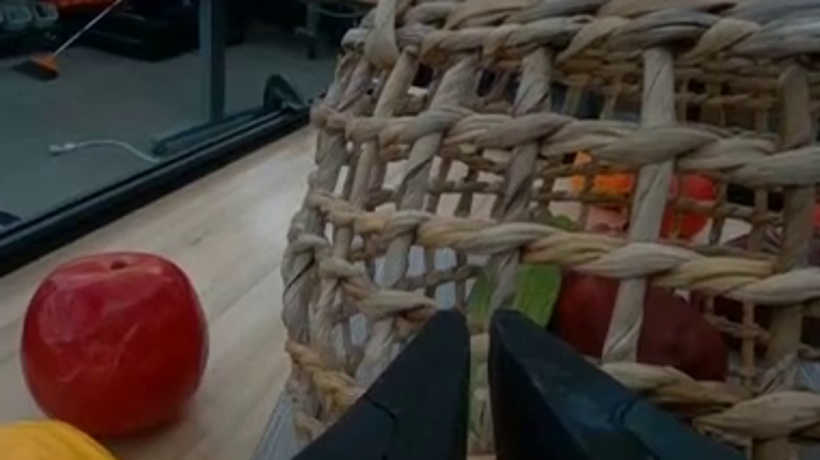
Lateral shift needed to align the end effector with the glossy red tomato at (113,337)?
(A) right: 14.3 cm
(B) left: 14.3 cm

B

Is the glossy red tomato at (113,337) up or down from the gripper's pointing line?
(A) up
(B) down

B

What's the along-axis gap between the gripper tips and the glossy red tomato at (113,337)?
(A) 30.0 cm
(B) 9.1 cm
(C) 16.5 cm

C

